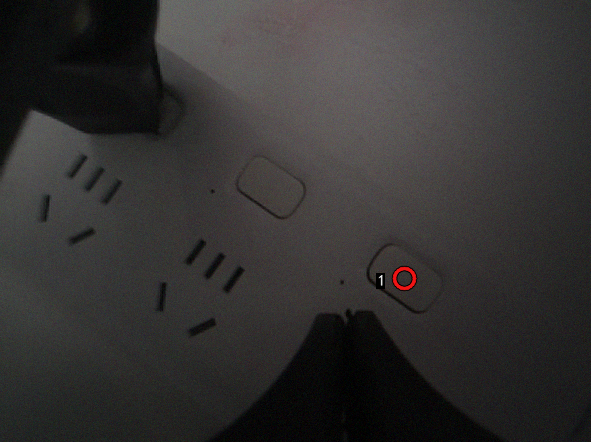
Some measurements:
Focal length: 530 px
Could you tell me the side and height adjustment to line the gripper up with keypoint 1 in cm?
right: 1.6 centimeters, up: 0.8 centimeters
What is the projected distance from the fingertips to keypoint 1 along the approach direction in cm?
~3.4 centimeters
